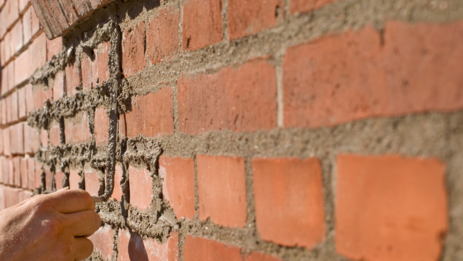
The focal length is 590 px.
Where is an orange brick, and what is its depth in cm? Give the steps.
Position in the image: (229, 99)
Edge pixels: (178, 109), (276, 90)
Span in pixels = sqrt((276 - 178)^2 + (109 - 90)^2) = 100 px
Physical span ≈ 10.8 cm
Distance from the camera = focal length * physical span / span in pixels = 590 * 10.8 / 100 = 63.7 cm
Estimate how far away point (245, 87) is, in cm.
63.0
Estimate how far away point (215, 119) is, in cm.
66.6
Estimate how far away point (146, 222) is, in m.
0.785
